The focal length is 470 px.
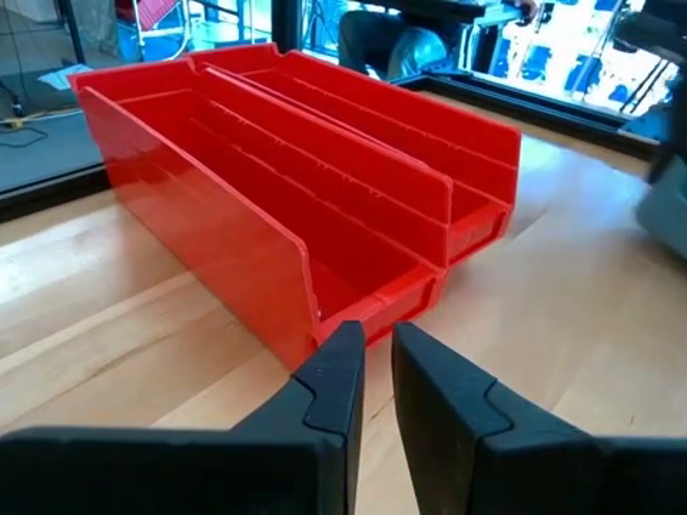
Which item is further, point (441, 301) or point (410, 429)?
point (441, 301)

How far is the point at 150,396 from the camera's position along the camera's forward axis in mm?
243

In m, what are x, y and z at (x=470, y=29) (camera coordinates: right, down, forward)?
(0.566, -1.026, 2.114)

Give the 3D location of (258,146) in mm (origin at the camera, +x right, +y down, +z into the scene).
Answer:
(-67, -86, 358)

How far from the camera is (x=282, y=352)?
0.845 feet

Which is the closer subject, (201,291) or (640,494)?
(640,494)

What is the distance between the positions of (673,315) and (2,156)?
299.3 cm

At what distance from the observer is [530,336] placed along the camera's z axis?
0.308 metres

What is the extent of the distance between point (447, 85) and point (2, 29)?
3.469 m

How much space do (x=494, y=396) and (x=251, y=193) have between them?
33.7cm

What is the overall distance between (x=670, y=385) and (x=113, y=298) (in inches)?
13.90

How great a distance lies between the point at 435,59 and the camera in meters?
2.468

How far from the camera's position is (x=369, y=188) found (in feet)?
0.950

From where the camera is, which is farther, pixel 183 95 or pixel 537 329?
pixel 183 95

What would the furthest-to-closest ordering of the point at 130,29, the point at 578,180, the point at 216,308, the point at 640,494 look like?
the point at 130,29 → the point at 578,180 → the point at 216,308 → the point at 640,494

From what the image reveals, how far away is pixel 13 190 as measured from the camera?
0.360m

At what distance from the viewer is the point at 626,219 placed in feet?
1.480

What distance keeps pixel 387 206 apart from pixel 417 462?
21.6 cm

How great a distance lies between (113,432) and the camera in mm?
36

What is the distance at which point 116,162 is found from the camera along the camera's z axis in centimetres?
34.2

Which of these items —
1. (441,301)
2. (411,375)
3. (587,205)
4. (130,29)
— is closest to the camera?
(411,375)

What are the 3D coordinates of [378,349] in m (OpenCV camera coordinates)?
(0.021, 0.057, 0.287)

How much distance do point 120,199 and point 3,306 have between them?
132mm
